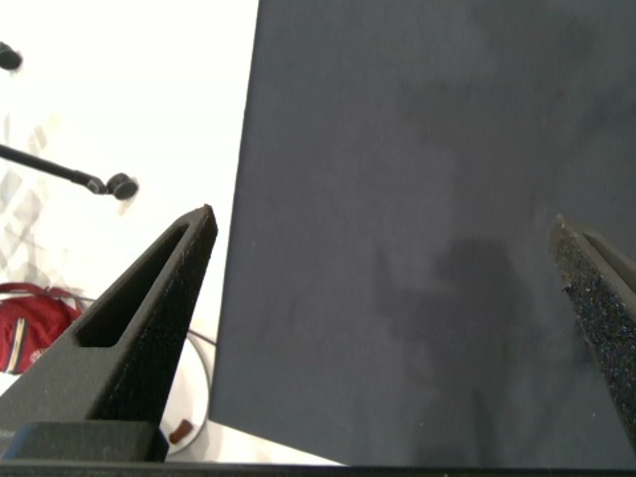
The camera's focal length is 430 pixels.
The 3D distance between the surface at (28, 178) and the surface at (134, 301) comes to 187.1 centimetres.
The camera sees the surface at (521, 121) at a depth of 35.2 centimetres.
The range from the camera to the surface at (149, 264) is 10.2 centimetres.
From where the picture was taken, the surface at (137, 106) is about 144.5 centimetres away.
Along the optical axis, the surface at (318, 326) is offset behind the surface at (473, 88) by 5.5 centimetres.
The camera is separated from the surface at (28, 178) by 164.6 centimetres.
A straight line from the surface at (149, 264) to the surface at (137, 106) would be 151.6 centimetres long.
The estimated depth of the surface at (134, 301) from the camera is 9.6 centimetres.
